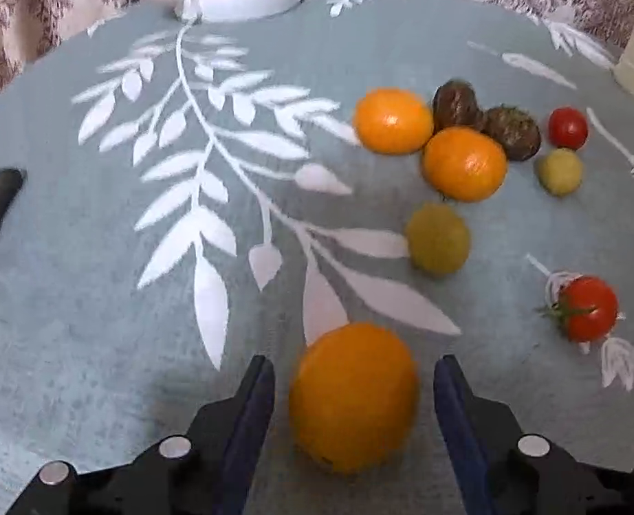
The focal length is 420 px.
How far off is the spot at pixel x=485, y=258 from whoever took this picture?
Roughly 0.174 m.
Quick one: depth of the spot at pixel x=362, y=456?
The spot at pixel x=362, y=456 sits about 0.098 m away.
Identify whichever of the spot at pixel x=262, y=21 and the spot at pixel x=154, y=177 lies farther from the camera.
The more distant is the spot at pixel x=262, y=21.
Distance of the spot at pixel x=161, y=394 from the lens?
It's roughly 0.128 m from the lens.
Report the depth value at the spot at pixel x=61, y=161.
The camera is 0.205 m from the spot at pixel x=61, y=161.
